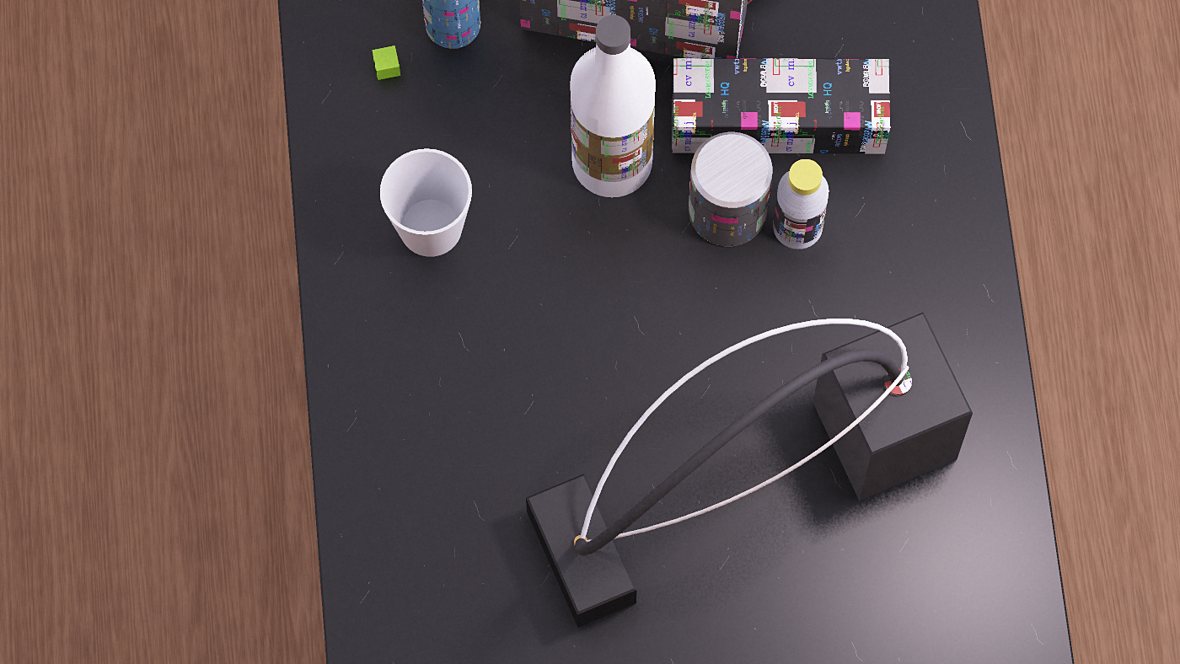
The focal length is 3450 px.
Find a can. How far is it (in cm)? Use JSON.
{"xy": [730, 189], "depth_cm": 312.4}
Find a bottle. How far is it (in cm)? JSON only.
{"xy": [801, 205], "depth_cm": 312.6}
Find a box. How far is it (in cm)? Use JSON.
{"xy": [783, 104], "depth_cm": 319.8}
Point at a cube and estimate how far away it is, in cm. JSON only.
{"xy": [386, 62], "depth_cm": 326.0}
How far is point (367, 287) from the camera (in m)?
3.211
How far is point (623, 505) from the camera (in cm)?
314.3
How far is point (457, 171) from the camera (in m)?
3.162
